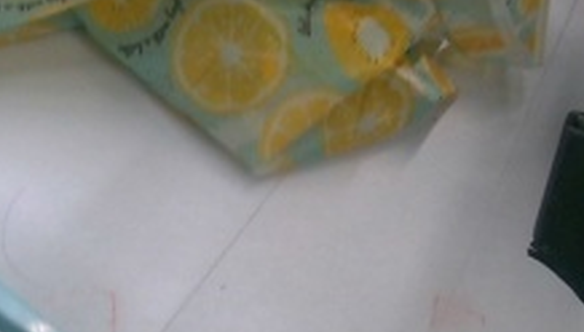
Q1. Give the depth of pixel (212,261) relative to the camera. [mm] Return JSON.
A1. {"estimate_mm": 238}

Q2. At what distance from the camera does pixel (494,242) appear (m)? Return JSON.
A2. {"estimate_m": 0.295}

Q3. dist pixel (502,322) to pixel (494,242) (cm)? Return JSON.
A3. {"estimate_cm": 4.2}

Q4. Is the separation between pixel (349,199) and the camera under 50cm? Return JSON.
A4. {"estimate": true}

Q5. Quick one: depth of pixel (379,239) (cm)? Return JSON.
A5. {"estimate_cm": 27.3}

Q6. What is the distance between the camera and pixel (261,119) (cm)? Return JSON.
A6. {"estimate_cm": 25.5}

